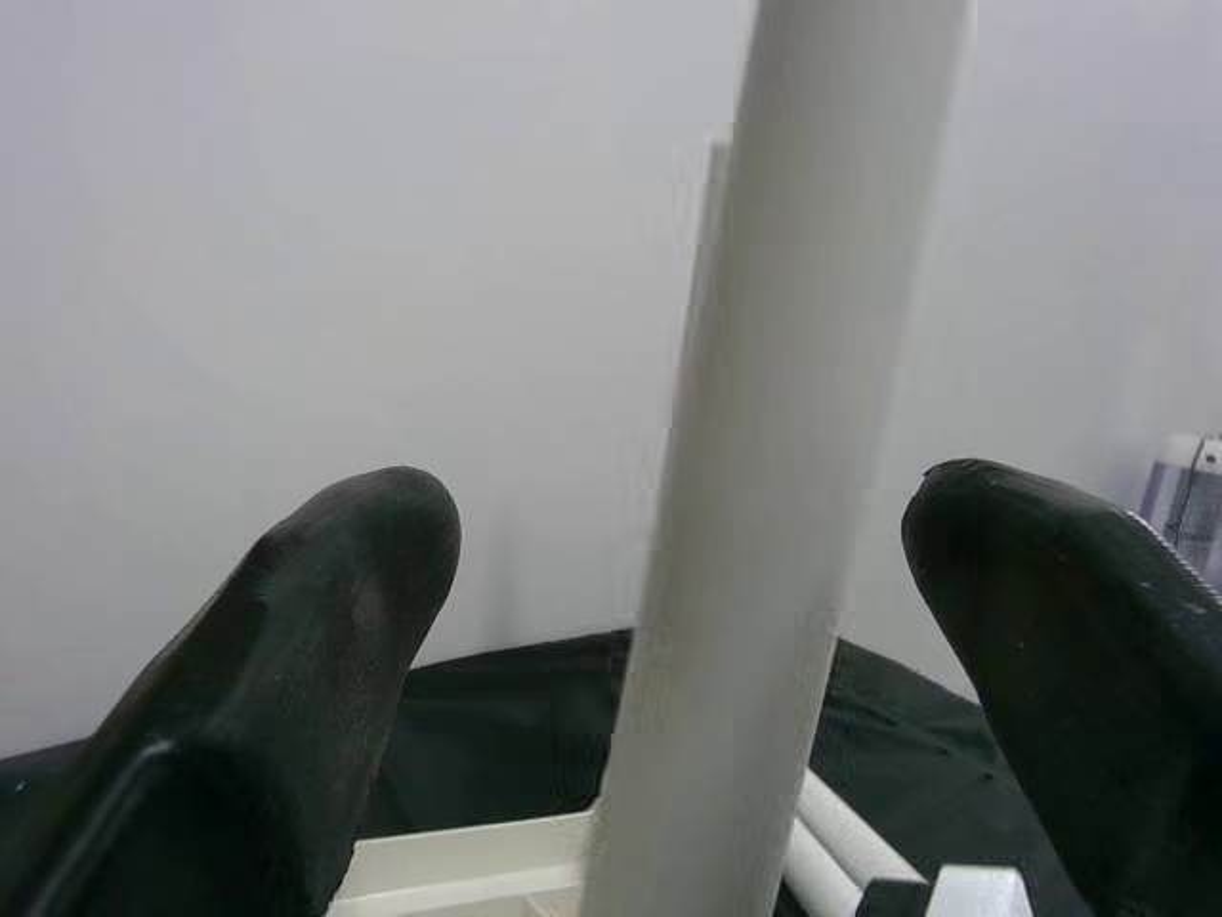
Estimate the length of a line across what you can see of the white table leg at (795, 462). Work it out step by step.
Physical size ≈ 2.1 cm
Edges: (672, 436), (870, 478)
Size in the image = √((870 - 672)² + (478 - 436)²) = 202 px
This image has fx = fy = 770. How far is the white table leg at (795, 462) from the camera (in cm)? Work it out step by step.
Distance from the camera = focal length × physical size / size in the image = 770 × 2.1 / 202 = 8.0 cm
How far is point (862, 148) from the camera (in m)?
0.074
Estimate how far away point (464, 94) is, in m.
0.544
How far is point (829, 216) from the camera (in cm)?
7.5
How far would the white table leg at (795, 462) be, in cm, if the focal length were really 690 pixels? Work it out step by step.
Distance from the camera = focal length × physical size / size in the image = 690 × 2.1 / 202 = 7.2 cm
